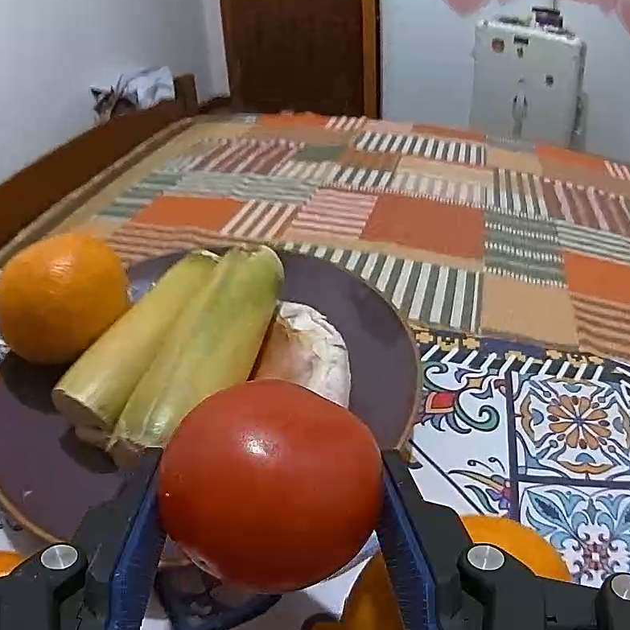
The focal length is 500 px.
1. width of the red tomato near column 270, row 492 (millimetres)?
I'd say 47mm.
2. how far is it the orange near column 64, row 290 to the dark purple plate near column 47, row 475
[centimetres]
7.7cm
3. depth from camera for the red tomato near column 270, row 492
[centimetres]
Maybe 9.2cm.
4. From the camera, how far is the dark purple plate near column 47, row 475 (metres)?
Close to 0.181m.
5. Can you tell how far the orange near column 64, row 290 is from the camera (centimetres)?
I'd say 19.8cm.
